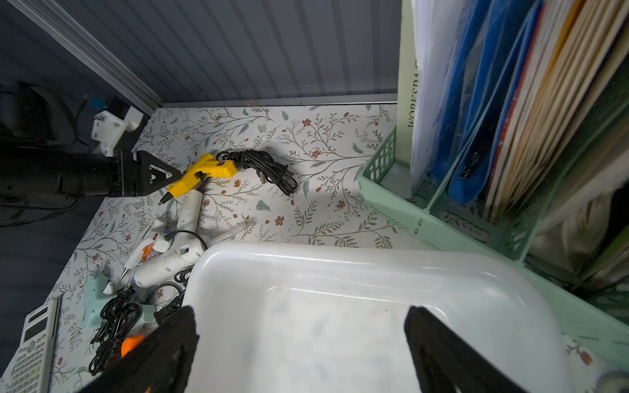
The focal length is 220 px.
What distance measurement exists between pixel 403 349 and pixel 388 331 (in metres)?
0.022

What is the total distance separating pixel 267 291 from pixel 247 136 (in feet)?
1.024

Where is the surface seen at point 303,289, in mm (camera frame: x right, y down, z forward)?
(-2, 129, 317)

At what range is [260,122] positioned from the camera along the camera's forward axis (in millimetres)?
498

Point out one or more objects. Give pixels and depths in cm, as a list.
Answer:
- storage box [306, 252]: 21.9 cm

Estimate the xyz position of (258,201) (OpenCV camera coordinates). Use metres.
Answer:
(-0.087, 0.016, 0.413)

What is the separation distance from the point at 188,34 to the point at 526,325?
2.116 ft

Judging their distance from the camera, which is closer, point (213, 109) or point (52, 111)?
point (52, 111)

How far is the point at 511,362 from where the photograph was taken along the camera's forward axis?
165 mm

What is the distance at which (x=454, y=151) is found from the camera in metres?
0.239

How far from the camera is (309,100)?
0.485 metres

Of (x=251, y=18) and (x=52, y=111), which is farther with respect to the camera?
(x=251, y=18)

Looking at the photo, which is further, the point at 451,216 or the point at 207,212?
the point at 207,212

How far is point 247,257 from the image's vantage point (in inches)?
9.61

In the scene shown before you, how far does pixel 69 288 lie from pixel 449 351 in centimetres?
71.3

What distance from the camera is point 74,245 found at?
55.7cm

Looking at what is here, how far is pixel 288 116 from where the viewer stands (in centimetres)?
47.6

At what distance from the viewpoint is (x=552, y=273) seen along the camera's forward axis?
0.787 feet
